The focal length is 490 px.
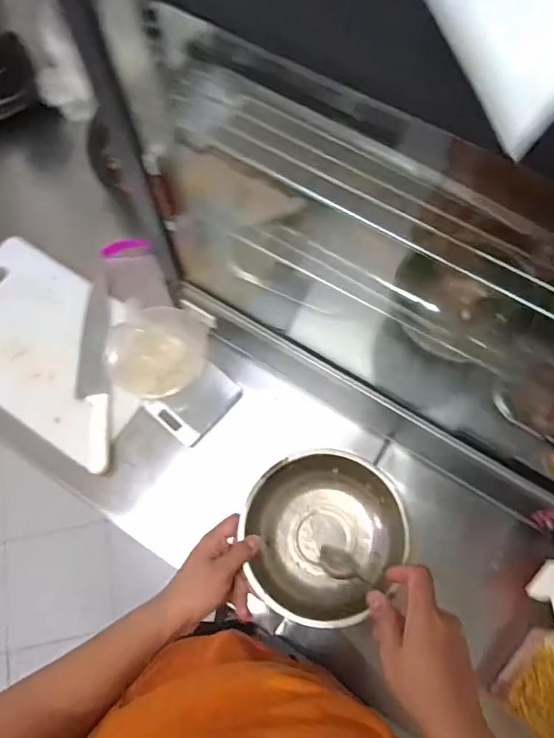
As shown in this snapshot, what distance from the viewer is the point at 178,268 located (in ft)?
2.290

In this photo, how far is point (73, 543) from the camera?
4.734ft

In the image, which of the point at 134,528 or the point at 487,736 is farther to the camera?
the point at 134,528

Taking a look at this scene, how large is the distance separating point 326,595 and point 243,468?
267 mm

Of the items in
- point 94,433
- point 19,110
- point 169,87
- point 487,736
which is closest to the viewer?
point 487,736

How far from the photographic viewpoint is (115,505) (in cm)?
75.2

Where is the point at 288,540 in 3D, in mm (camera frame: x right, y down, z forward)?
(14, 227, 635)

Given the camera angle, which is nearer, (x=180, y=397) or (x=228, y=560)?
(x=228, y=560)

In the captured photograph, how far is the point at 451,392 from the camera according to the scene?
0.708 m

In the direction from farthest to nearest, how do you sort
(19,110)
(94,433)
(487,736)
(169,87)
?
(19,110) > (94,433) > (169,87) > (487,736)

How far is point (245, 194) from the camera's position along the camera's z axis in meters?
0.580

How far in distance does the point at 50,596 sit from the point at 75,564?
0.105m

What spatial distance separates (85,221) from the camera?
3.767 ft

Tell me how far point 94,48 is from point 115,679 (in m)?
0.557

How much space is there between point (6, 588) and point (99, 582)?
28.6 cm

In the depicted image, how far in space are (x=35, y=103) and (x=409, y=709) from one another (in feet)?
3.808

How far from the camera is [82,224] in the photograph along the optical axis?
45.36 inches

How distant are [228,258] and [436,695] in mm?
565

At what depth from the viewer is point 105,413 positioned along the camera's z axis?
75.8cm

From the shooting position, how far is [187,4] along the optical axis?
39.8cm

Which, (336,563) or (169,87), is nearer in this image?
(169,87)

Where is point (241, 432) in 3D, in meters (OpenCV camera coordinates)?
(-0.058, 0.107, 0.802)

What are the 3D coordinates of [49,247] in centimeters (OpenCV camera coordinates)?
(-54.1, -28.4, 119.0)
